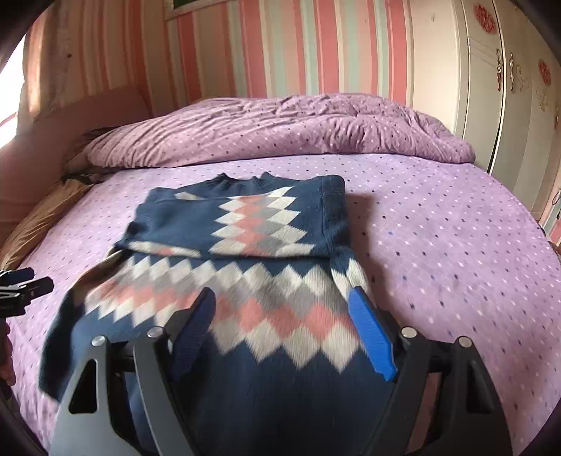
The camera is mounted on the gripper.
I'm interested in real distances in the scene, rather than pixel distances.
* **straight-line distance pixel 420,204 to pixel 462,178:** 32 centimetres
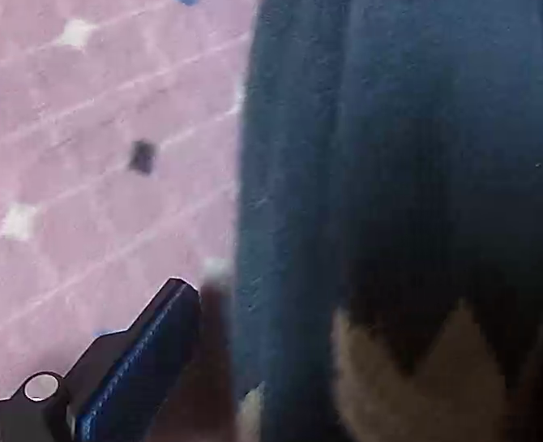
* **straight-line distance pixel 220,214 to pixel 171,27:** 5 centimetres
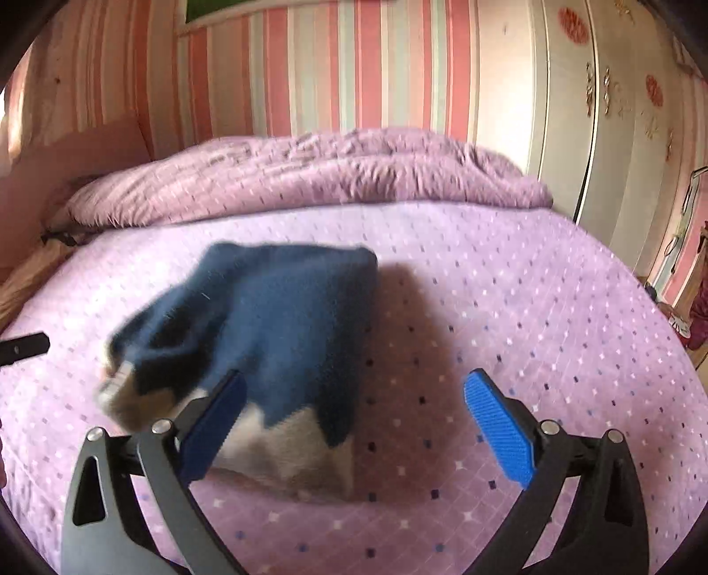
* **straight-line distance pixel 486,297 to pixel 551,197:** 68 centimetres
